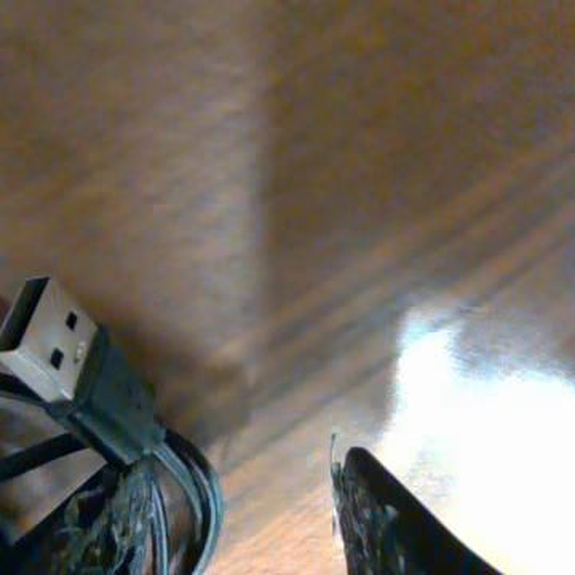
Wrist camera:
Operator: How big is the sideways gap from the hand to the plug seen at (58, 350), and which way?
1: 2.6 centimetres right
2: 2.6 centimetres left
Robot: 2
